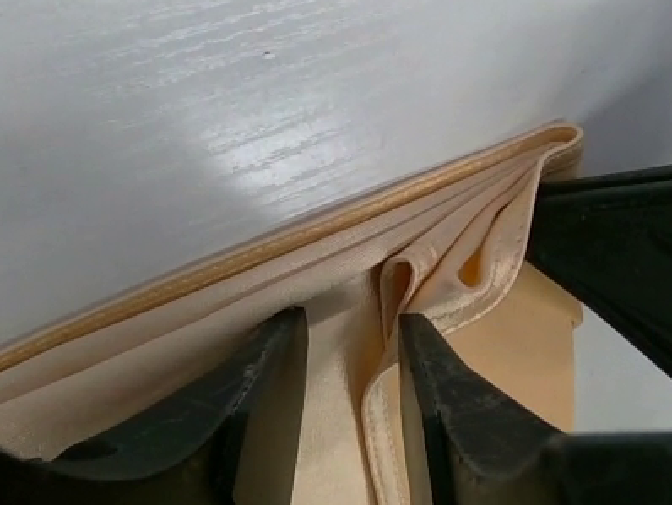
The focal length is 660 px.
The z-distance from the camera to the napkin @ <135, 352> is 5.4in.
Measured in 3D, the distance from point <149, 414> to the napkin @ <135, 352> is 2.0in.
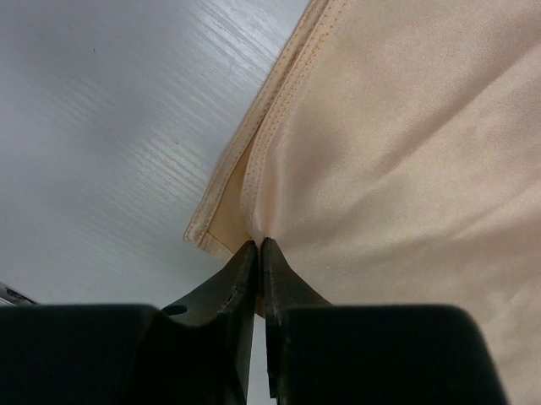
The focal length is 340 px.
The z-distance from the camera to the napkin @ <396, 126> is 6.0in.
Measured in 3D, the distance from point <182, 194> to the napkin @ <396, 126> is 4.1in.
